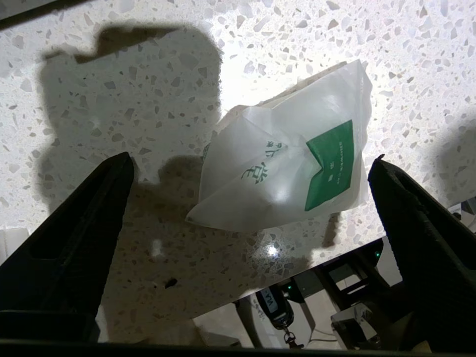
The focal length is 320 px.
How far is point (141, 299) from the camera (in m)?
0.157
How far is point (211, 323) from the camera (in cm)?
119.4
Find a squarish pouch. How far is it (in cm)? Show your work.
Position in the image: (290, 163)
Endpoints: (258, 105), (307, 218)
Size in the image = √((307 − 258)² + (218 − 105)²) = 123 px
Physical size ≈ 4.8 cm
Depth = focal length × physical size ÷ size in the image = 320 × 4.8 ÷ 123 = 12.5 cm
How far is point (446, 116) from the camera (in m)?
0.153
